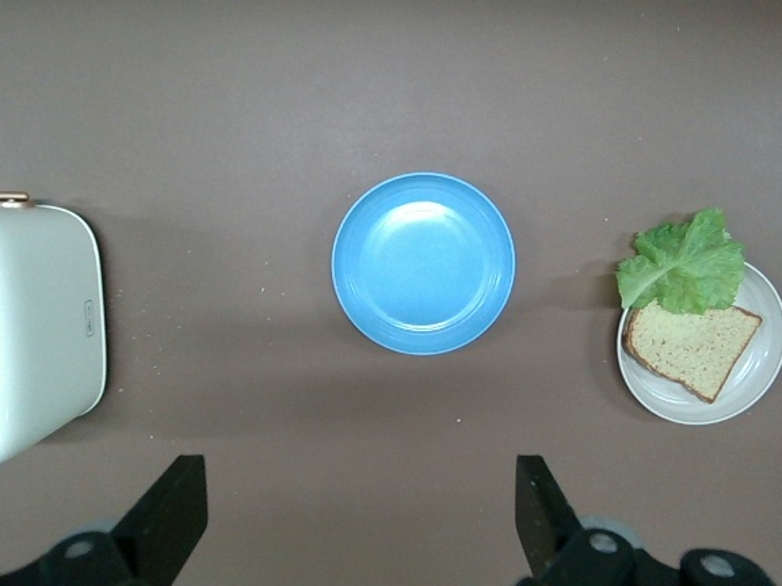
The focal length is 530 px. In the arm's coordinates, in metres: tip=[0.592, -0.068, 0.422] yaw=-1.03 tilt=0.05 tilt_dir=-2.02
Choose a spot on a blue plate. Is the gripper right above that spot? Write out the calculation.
Blue plate: pixel (423, 254)
Spot straight below the gripper: (377, 274)
Offset right in the image ≈ 0.051 m
Offset up in the image ≈ 0.021 m
Image right, in the arm's axes = (cos(yaw), sin(yaw)) = (cos(-1.03), sin(-1.03)) = (0.515, -0.857)
Image up, in the arm's axes = (-sin(yaw), cos(yaw)) = (0.857, 0.515)
Move = offset right × image right + offset up × image up = 0.051 × (0.515, -0.857) + 0.021 × (0.857, 0.515) = (0.044, -0.033) m
New position = tip + move = (0.592, -0.068) + (0.044, -0.033) = (0.636, -0.101) m
Length of the move = √(0.044² + (-0.033)²) = 0.055 m
Lined up (within 0.02 m)? 0.055 ≥ 0.02, so no
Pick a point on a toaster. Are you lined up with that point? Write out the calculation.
Toaster: pixel (31, 324)
Spot straight below the gripper: (377, 274)
Offset right in the image ≈ -0.297 m
Offset up in the image ≈ -0.019 m
Image right, in the arm's axes = (cos(yaw), sin(yaw)) = (cos(-1.03), sin(-1.03)) = (0.515, -0.857)
Image up, in the arm's axes = (-sin(yaw), cos(yaw)) = (0.857, 0.515)
Move = offset right × image right + offset up × image up = -0.297 × (0.515, -0.857) + (-0.019) × (0.857, 0.515) = (-0.169, 0.245) m
New position = tip + move = (0.592, -0.068) + (-0.169, 0.245) = (0.423, 0.177) m
Length of the move = √((-0.169)² + 0.245²) = 0.298 m
Lined up (within 0.02 m)? 0.298 ≥ 0.02, so no
